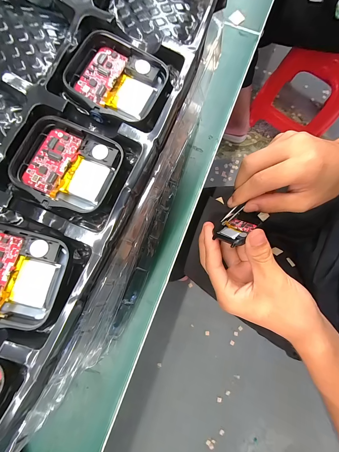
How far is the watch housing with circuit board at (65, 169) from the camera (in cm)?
9.3
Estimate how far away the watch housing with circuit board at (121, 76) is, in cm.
10.1
